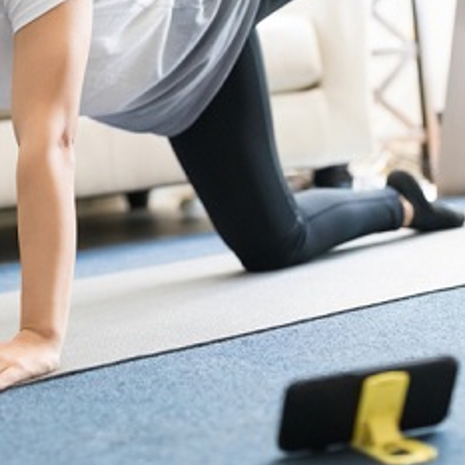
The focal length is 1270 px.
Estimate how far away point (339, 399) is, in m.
0.96
